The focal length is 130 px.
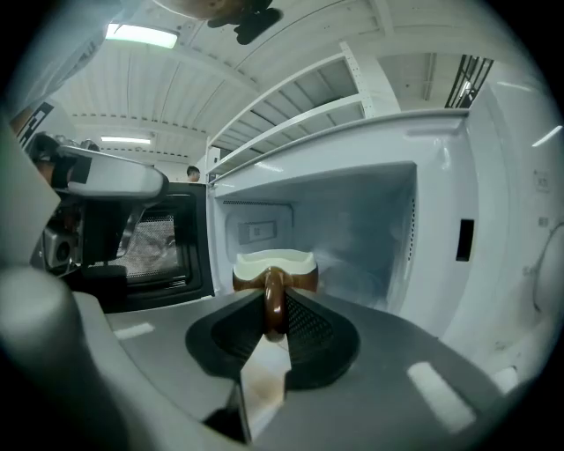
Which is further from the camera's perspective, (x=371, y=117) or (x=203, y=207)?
(x=203, y=207)

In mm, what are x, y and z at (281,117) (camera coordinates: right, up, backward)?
(7, 1083, -1160)

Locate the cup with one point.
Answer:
[273,266]

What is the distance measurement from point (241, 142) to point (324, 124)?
1316 millimetres

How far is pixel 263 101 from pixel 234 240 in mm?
1252

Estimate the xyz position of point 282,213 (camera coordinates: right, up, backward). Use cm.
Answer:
(0.5, 2.8, -40.4)

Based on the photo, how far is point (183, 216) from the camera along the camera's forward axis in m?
0.216

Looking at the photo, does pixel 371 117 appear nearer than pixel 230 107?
Yes

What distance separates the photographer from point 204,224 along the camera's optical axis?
23.8 cm

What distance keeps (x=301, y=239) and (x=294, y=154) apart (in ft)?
1.115

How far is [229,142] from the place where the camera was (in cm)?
158.6

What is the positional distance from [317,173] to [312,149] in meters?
0.020

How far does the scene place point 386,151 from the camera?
0.062m

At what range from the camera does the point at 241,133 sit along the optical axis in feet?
4.621

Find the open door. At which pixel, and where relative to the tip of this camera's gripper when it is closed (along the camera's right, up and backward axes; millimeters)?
(159, 247), offset (-223, 5, -90)

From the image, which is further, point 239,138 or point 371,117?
point 239,138

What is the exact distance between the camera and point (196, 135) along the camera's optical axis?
8.332ft

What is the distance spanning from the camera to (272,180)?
12.7 centimetres

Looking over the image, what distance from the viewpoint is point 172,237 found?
21.0cm
